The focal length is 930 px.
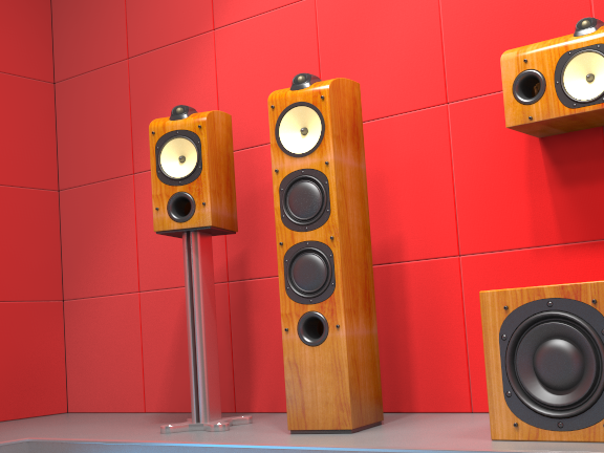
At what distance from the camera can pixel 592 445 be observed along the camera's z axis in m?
2.03

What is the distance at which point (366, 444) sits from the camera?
2314 millimetres

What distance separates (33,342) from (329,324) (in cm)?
190

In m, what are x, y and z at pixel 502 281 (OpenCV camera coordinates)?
(0.62, 0.17, 2.89)

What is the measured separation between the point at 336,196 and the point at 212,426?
32.7 inches

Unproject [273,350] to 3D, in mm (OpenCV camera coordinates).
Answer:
(-107, 460, 3431)

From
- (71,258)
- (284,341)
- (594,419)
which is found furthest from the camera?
(71,258)

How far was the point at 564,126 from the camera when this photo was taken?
2.69m

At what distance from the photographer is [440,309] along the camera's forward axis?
301 cm

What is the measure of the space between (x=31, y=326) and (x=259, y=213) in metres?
1.24

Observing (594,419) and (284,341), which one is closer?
(594,419)

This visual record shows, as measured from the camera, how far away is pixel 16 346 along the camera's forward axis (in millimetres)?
3961

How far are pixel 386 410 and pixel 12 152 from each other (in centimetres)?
204

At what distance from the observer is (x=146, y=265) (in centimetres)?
387

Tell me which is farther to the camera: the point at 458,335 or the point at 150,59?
the point at 150,59

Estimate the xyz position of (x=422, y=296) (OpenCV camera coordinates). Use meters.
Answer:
(0.40, 0.23, 3.06)

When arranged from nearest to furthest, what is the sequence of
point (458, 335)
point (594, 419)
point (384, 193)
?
point (594, 419) < point (458, 335) < point (384, 193)

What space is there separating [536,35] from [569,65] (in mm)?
343

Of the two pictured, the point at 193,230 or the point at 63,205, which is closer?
the point at 193,230

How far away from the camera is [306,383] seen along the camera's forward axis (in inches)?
104

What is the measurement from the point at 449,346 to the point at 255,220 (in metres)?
0.93

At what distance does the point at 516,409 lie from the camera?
218cm

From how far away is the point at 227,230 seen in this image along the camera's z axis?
3.08 m
